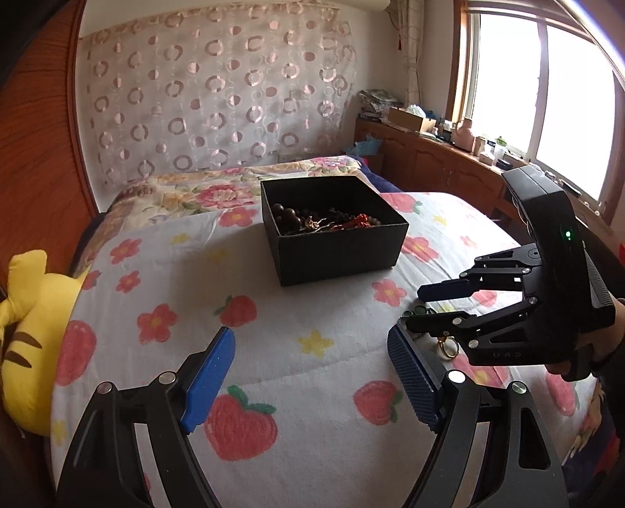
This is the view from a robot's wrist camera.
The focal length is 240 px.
- the surface at (199, 98)/the surface at (346, 326) closer to camera: the surface at (346, 326)
- the surface at (173, 144) distance from viewpoint: 1518 millimetres
- closer: the surface at (416, 184) or the surface at (466, 158): the surface at (466, 158)
- distance camera to the surface at (391, 325): 198 millimetres
- distance between the surface at (248, 330) and the surface at (466, 158): 1539 millimetres
- range to the surface at (248, 330): 187 millimetres
